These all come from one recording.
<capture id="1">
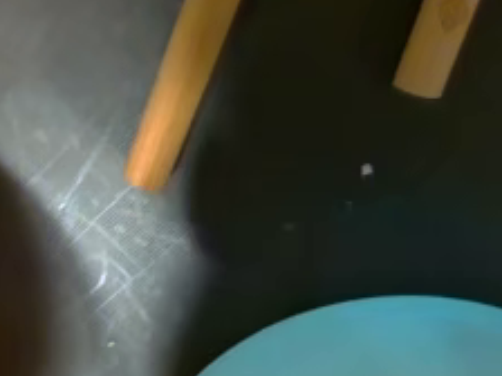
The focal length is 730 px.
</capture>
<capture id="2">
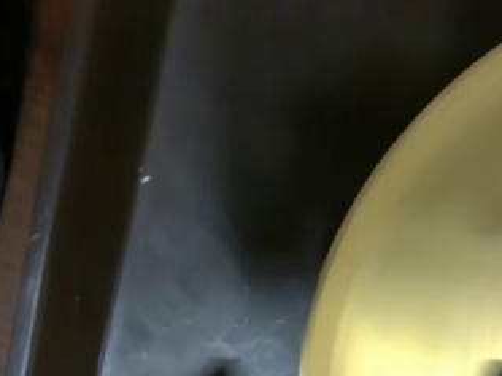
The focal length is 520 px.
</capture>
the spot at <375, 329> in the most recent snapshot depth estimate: 10.5 centimeters
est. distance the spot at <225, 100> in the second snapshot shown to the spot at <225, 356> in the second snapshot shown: 6.1 centimeters
